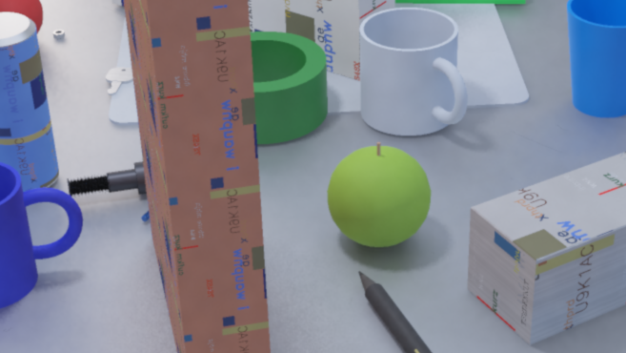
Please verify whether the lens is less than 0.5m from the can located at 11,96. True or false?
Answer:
false
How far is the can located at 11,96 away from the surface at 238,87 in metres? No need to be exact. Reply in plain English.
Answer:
My estimate is 0.34m.
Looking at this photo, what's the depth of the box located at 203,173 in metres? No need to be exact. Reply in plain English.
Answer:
It's 0.70m away.
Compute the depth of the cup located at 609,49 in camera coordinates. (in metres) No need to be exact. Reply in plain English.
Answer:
Depth: 1.05m.
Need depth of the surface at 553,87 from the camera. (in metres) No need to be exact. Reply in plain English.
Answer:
The depth is 1.14m.
